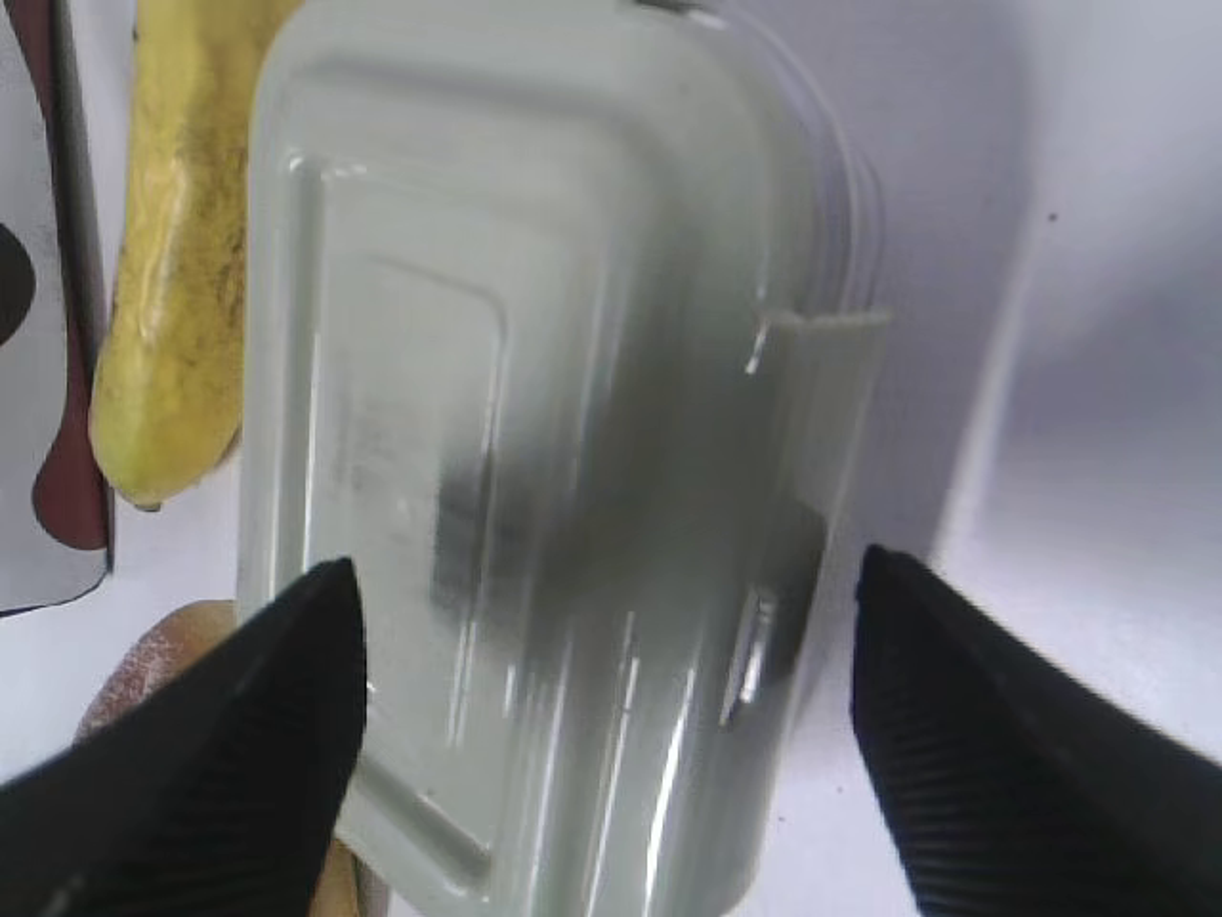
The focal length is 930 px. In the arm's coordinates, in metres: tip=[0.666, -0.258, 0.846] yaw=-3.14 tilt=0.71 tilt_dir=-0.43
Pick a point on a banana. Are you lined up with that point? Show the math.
Banana: pixel (167, 383)
Spot straight below the gripper: (606, 620)
Error right in the picture ≈ -0.161 m
Error up in the picture ≈ 0.018 m
Picture right, in the arm's axes = (cos(yaw), sin(yaw)) = (cos(-3.14), sin(-3.14)) = (-1.000, -0.002)
Picture up, in the arm's axes = (-sin(yaw), cos(yaw)) = (0.002, -1.000)
Move = error right × picture right + error up × picture up = -0.161 × (-1.000, -0.002) + 0.018 × (0.002, -1.000) = (0.161, -0.018) m
New position = tip + move = (0.666, -0.258) + (0.161, -0.018) = (0.827, -0.276) m
Length of the move = √(0.161² + (-0.018)²) = 0.162 m
Lined up (within 0.02 m)? 0.162 ≥ 0.02, so no
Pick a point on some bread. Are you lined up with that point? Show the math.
Bread: pixel (180, 640)
Spot straight below the gripper: (606, 620)
Error right in the picture ≈ -0.167 m
Error up in the picture ≈ -0.052 m
Picture right, in the arm's axes = (cos(yaw), sin(yaw)) = (cos(-3.14), sin(-3.14)) = (-1.000, -0.002)
Picture up, in the arm's axes = (-sin(yaw), cos(yaw)) = (0.002, -1.000)
Move = error right × picture right + error up × picture up = -0.167 × (-1.000, -0.002) + (-0.052) × (0.002, -1.000) = (0.167, 0.052) m
New position = tip + move = (0.666, -0.258) + (0.167, 0.052) = (0.833, -0.206) m
Length of the move = √(0.167² + 0.052²) = 0.175 m
Lined up (within 0.02 m)? 0.175 ≥ 0.02, so no
